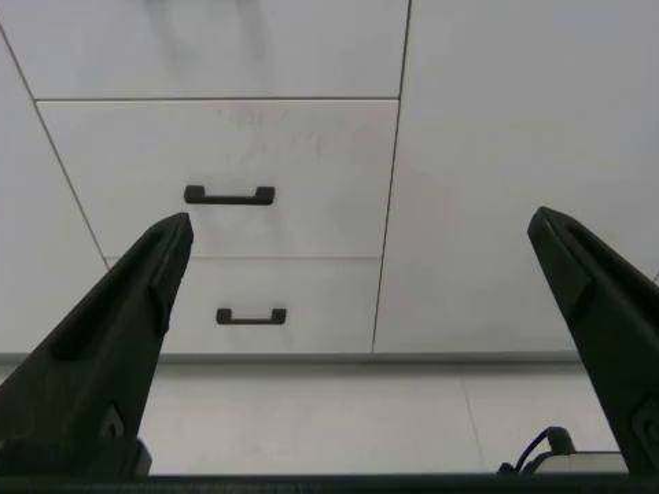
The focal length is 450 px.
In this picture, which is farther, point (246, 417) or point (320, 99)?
point (246, 417)

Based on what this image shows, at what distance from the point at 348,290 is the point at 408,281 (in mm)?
85

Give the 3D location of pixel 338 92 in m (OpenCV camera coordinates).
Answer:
(0.009, -0.154, 0.449)

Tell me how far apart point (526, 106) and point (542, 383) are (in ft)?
1.757

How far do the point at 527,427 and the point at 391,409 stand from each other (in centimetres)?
22.7

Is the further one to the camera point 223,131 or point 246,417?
point 246,417

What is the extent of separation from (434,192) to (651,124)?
23.9cm

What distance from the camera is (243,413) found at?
0.743 metres

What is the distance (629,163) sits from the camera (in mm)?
511

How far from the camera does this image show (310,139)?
48.1 centimetres

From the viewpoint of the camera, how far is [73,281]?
0.611m

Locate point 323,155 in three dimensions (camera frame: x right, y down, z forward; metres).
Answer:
(-0.007, -0.099, 0.494)

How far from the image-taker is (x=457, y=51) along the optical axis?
0.426m

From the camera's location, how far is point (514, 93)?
1.490 feet

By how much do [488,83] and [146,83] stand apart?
1.110ft

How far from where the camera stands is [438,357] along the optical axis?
0.810 metres

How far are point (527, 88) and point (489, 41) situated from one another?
0.219ft

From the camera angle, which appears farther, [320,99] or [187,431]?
[187,431]

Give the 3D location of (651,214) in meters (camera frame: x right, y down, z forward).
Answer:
(0.405, -0.040, 0.558)

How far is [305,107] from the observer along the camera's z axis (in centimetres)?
45.9

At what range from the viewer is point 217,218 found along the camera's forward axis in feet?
1.788
